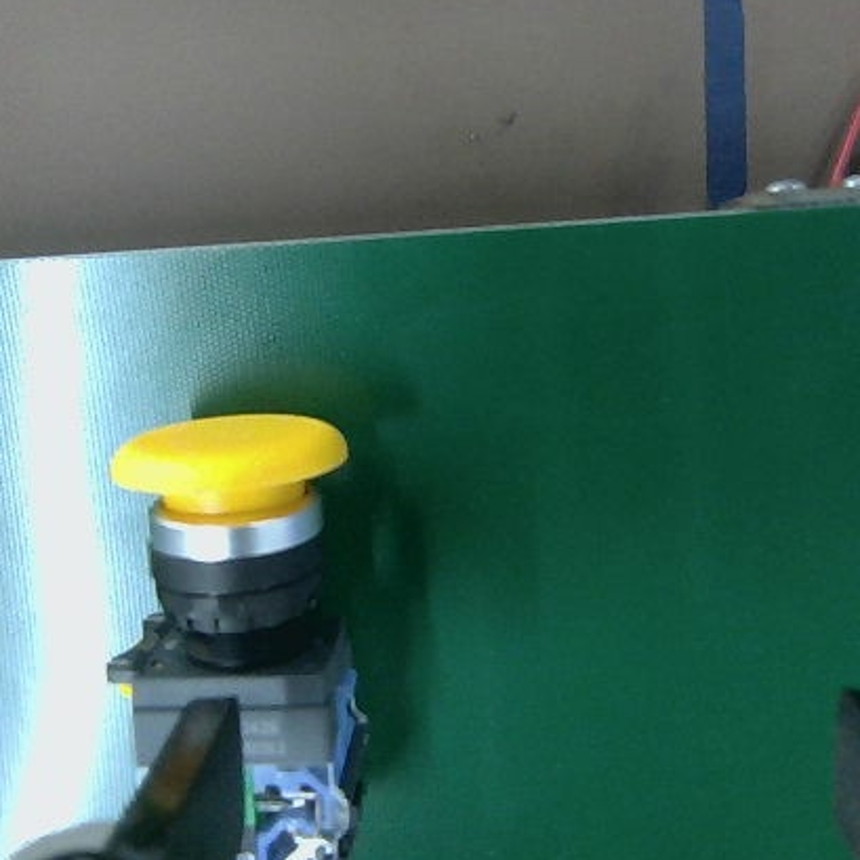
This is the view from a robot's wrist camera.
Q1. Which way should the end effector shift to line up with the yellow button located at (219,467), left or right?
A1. Left, I think.

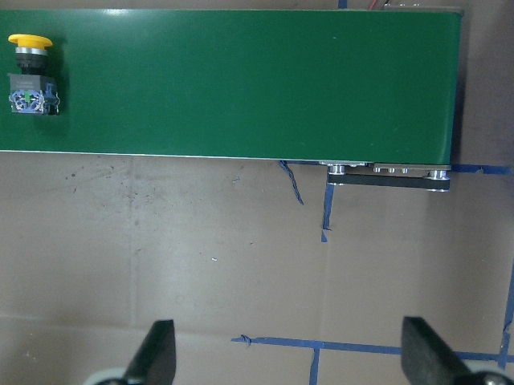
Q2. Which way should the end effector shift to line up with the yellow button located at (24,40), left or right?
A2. Left, I think.

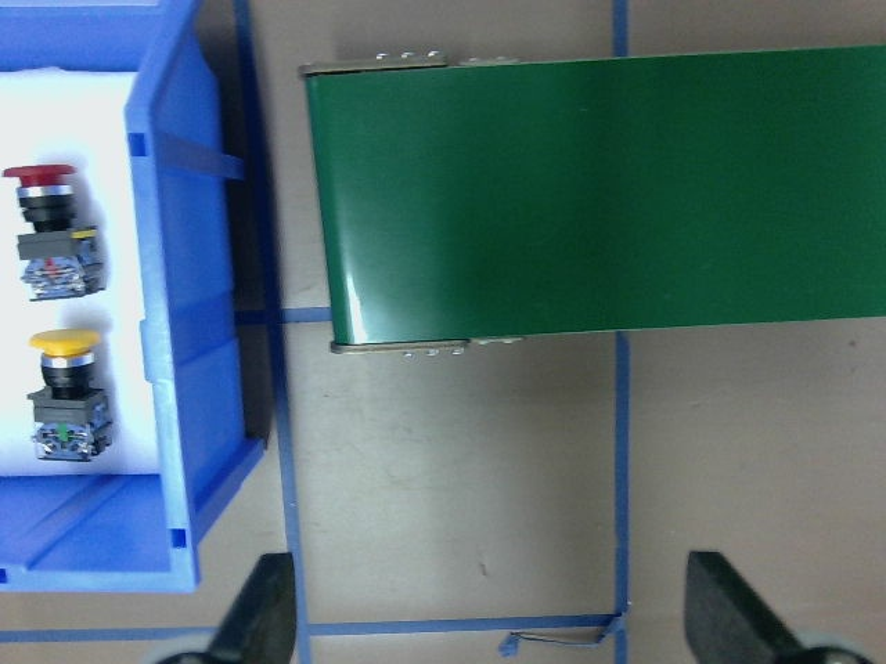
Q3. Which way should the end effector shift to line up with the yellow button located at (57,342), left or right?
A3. Left, I think.

